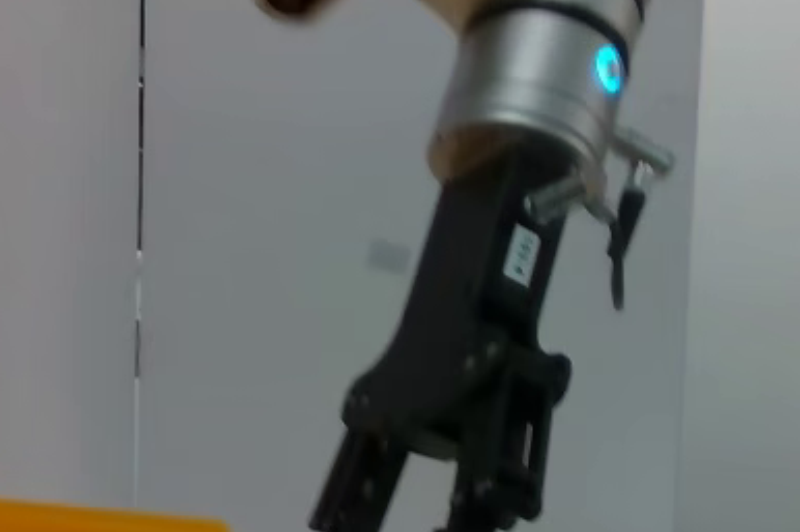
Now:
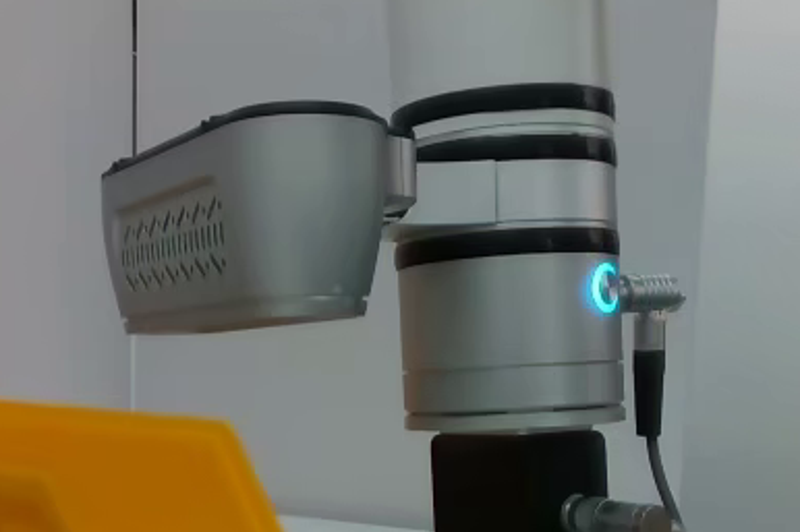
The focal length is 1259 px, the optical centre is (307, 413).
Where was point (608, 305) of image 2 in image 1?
moved
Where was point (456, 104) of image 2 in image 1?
moved
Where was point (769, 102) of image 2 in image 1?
[764, 195]
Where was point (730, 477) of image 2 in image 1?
out of view
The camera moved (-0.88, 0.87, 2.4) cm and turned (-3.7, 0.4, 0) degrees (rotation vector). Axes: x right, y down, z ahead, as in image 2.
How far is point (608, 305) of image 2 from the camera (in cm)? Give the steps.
Match in image 1: it moved, so can't triangulate
Depth by eye: about 29.0 cm
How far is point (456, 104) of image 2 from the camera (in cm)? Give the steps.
Match in image 1: it moved, so can't triangulate
Depth by eye: about 28.5 cm
